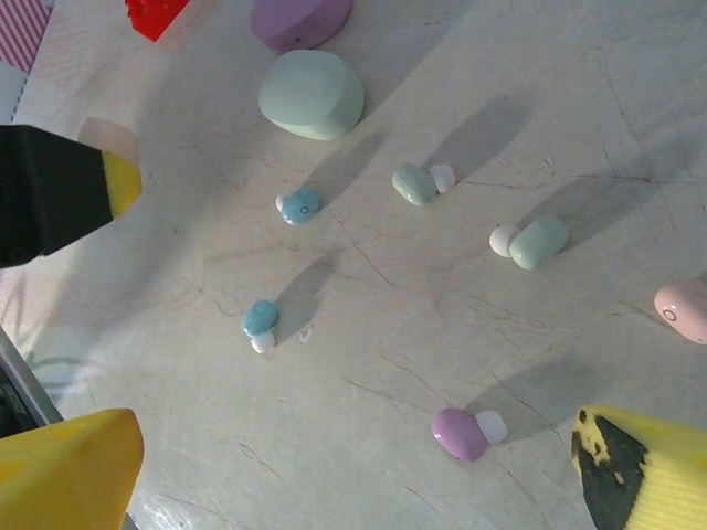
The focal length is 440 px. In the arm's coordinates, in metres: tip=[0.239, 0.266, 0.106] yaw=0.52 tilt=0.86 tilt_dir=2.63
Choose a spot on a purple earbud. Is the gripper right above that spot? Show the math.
Purple earbud: at (458, 434)
Going straight down, the gripper lands at: (479, 404)
Offset right in the picture ≈ -0.005 m
Offset up in the picture ≈ -0.010 m
Picture right, in the arm's axes = (cos(yaw), sin(yaw)) = (cos(0.52), sin(0.52)) = (0.868, 0.497)
Picture up, in the arm's axes = (-sin(yaw), cos(yaw)) = (-0.497, 0.868)
Move = offset right × picture right + offset up × picture up = -0.005 × (0.868, 0.497) + (-0.010) × (-0.497, 0.868) = (0.001, -0.011) m
Goal = tip + move = (0.239, 0.266) + (0.001, -0.011) = (0.240, 0.255) m
Length of the move = √(0.001² + (-0.011)²) = 0.011 m
Lined up (within 0.02 m)? 0.011 < 0.02, so yes
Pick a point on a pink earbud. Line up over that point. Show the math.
Pink earbud: at (685, 313)
Going straight down, the gripper lands at: (479, 404)
Offset right in the picture ≈ 0.070 m
Offset up in the picture ≈ 0.029 m
Picture right, in the arm's axes = (cos(yaw), sin(yaw)) = (cos(0.52), sin(0.52)) = (0.868, 0.497)
Picture up, in the arm's axes = (-sin(yaw), cos(yaw)) = (-0.497, 0.868)
Move = offset right × picture right + offset up × picture up = 0.070 × (0.868, 0.497) + 0.029 × (-0.497, 0.868) = (0.046, 0.060) m
Goal = tip + move = (0.239, 0.266) + (0.046, 0.060) = (0.285, 0.326) m
Length of the move = √(0.046² + 0.060²) = 0.076 m
Lined up to begin with (within 0.02 m)? 0.076 ≥ 0.02, so no
